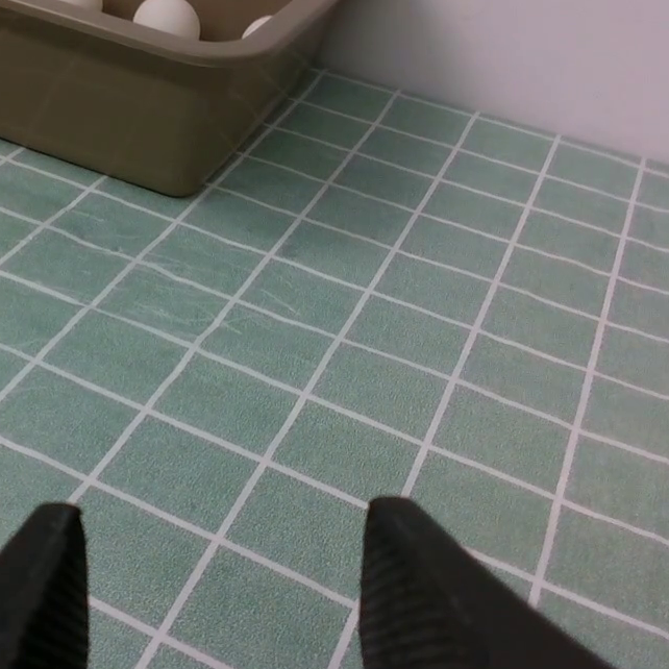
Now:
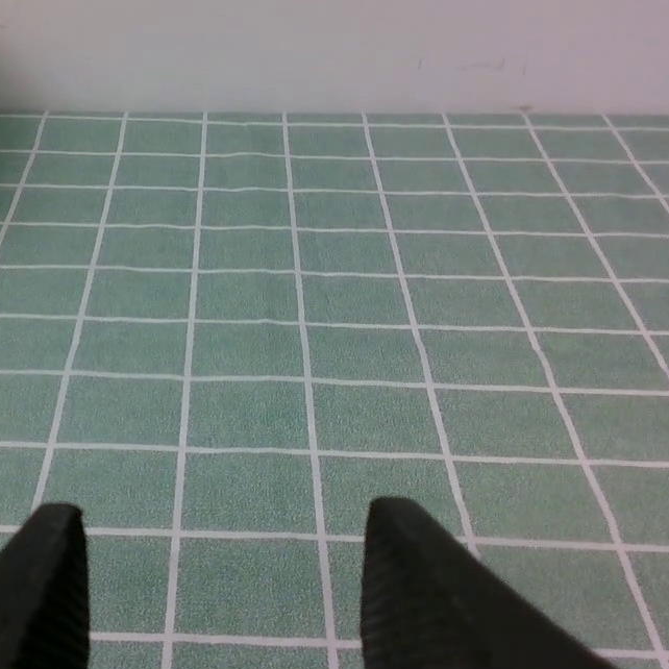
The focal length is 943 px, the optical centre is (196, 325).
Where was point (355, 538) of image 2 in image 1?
out of view
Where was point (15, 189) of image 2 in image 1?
[431, 180]
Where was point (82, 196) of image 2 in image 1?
[497, 207]
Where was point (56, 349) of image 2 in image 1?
[446, 352]
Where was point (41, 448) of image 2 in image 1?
[415, 444]
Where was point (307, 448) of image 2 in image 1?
out of view
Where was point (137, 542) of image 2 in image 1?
[496, 572]
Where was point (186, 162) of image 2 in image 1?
[612, 203]
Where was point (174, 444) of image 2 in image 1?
[551, 491]
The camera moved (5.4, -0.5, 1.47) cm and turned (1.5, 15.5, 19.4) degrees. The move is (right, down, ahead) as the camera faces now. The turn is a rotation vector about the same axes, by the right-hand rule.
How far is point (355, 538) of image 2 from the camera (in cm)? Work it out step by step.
Match in image 1: out of view, so can't triangulate
Depth ≈ 30.4 cm
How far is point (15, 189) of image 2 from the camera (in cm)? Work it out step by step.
Match in image 1: (431, 180)
Lens distortion: small
Corrected for the turn = (431, 180) rotated by (-1.5, -15.5, -19.4) degrees = (120, 182)
Parallax in x = 120 - 15 = 105 px
Pixels from centre = 120 - 196 = -76 px
Depth = (focal length × move right - pixels from centre × move ahead) / parallax = (943 × 5.4 - (-76) × 1.47) / 105 = (5092.2 - (-111.72)) / 105 = 5203.92 / 105 = 49.6 cm
